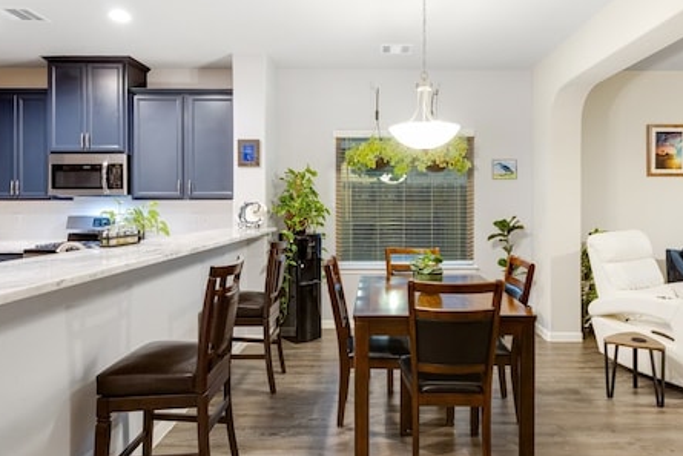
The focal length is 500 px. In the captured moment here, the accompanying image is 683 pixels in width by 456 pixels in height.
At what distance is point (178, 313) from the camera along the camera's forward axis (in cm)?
326

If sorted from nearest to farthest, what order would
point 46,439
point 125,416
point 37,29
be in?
point 46,439 < point 125,416 < point 37,29

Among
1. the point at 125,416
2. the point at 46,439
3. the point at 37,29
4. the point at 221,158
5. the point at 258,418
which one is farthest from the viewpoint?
the point at 221,158

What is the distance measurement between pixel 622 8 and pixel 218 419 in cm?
357

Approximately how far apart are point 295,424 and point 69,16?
340 cm

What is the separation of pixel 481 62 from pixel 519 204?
1.57 metres

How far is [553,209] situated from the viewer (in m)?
4.74

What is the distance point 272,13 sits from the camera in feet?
12.1

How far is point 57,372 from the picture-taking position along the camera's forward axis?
6.70 ft

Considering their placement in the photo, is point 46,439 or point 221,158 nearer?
point 46,439

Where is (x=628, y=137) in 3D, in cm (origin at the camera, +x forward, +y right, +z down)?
(519, 312, -98)

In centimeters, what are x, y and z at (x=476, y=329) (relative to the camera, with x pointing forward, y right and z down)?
(231, 63, 47)

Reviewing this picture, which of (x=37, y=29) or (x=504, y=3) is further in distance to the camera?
(x=37, y=29)

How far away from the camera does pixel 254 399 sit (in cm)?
352

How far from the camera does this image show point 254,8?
3.62 m

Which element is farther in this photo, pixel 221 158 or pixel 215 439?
pixel 221 158

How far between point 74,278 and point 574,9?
364cm

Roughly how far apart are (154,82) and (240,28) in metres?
1.73

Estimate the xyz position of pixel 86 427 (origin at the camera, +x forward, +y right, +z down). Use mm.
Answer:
(2250, -1084, 849)

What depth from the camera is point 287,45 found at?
14.6 feet

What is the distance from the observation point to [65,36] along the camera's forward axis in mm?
4282

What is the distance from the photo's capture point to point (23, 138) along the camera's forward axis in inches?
205

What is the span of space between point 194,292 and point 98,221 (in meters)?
2.42
